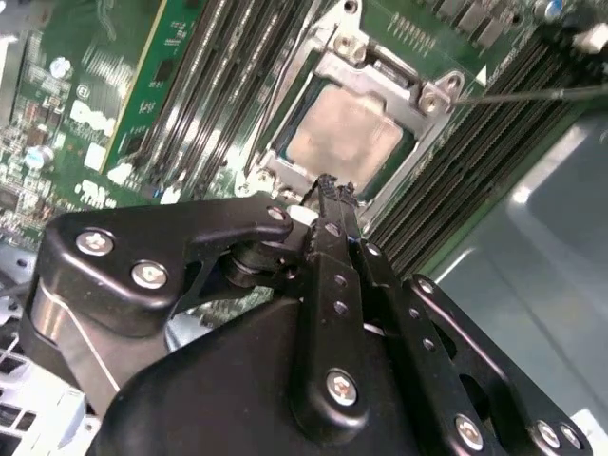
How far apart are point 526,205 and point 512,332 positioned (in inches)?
2.56

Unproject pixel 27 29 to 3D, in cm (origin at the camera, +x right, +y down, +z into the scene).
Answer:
(-9.1, -6.5, 12.3)

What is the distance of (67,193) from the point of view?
0.19 meters

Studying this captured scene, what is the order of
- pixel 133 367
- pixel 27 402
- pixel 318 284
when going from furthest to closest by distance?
pixel 27 402 > pixel 318 284 > pixel 133 367

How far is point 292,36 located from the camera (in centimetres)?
15.4

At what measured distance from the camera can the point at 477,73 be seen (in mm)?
164

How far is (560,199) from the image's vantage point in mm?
172

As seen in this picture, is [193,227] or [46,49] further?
[46,49]

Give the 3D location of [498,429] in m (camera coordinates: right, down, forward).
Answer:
(0.045, 0.047, 0.086)

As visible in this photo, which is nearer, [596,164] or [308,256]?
[308,256]

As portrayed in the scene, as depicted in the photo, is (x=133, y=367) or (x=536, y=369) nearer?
(x=133, y=367)

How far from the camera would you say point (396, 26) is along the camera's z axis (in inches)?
6.05

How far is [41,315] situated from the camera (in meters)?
0.07

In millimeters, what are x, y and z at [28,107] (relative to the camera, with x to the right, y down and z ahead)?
(-122, -53, 167)

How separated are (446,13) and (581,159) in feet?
0.30

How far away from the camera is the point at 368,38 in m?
0.15

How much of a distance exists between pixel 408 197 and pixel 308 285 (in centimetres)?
12.1

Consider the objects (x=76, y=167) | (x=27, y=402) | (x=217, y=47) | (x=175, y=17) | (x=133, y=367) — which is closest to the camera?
(x=133, y=367)

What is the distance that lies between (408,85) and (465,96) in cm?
2.9

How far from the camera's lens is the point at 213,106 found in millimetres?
167

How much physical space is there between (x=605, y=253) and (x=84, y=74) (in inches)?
8.83

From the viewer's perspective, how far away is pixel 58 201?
192 millimetres
